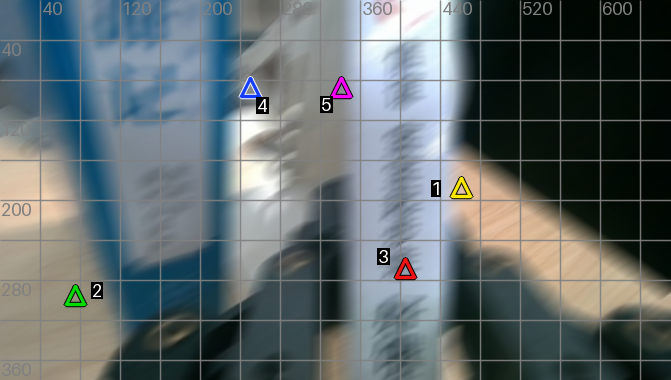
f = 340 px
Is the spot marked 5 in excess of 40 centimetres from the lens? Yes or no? no
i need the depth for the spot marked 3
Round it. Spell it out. seven centimetres
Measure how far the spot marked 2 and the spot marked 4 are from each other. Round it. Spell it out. seventeen centimetres
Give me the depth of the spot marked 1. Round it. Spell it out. thirty-nine centimetres
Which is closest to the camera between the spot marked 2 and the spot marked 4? the spot marked 2
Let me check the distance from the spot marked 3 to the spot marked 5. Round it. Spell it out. nineteen centimetres
